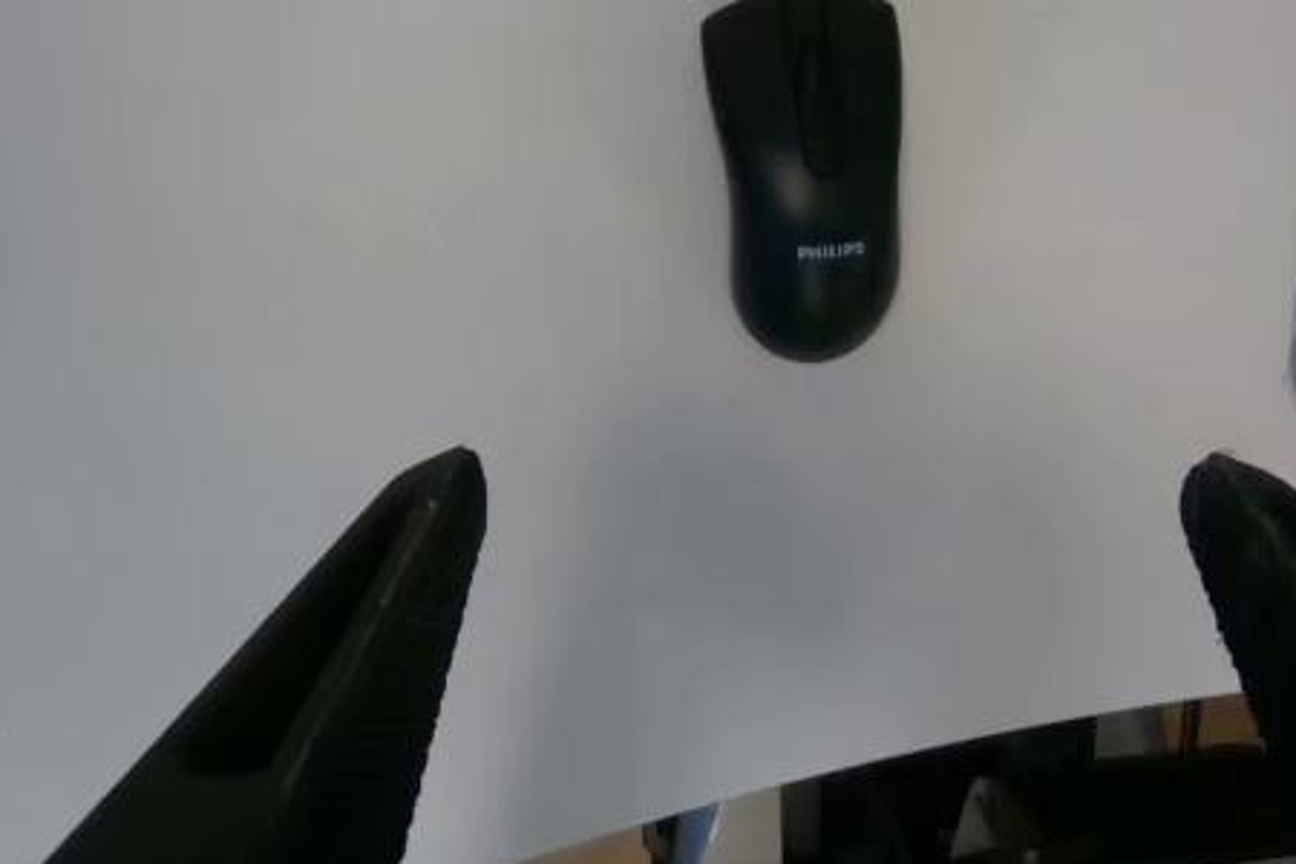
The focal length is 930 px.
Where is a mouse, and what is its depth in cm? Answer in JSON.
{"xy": [804, 56], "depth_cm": 26.7}
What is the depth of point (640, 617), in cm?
33.6
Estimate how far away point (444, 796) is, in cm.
34.5
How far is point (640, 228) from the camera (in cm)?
29.9
